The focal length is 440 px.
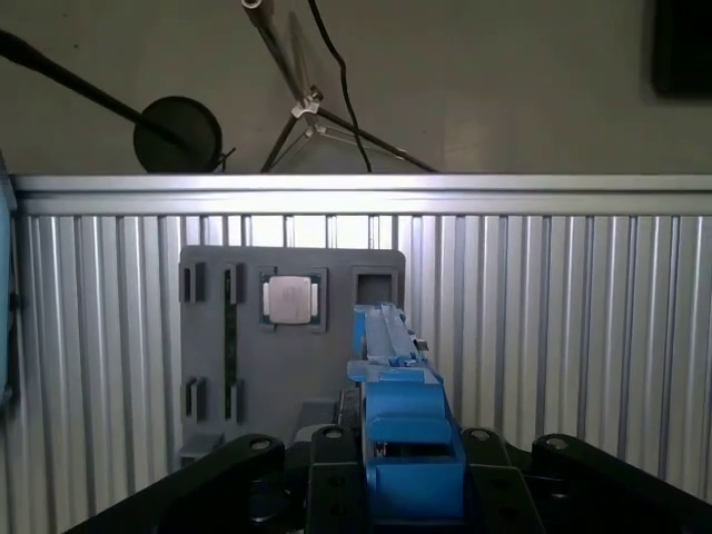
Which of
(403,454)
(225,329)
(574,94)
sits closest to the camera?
(403,454)

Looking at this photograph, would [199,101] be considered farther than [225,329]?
Yes

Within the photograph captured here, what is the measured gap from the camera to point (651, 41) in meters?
1.208

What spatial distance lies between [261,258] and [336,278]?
71 millimetres

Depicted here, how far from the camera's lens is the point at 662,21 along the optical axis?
118.8cm

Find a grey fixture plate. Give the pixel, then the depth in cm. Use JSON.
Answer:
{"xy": [292, 368], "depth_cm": 40.8}

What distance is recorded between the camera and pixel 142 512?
81 mm

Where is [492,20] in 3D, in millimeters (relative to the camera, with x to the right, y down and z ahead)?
(383, -708, 1223)

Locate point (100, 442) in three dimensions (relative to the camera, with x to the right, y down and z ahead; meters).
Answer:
(-0.245, 0.162, 0.418)

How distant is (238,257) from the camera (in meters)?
0.406

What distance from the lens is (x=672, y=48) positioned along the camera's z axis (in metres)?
1.150

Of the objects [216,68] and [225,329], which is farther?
[216,68]

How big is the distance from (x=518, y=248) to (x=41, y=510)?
52.4 centimetres

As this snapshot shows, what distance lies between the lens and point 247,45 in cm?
123.3

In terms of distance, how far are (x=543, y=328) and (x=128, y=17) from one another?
139.6 centimetres

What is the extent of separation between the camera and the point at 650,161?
1217mm

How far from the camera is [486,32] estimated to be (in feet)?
4.011

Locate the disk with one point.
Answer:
(421, 345)

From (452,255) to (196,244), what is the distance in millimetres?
242

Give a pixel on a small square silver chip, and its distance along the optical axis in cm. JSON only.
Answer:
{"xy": [292, 298], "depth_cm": 39.5}
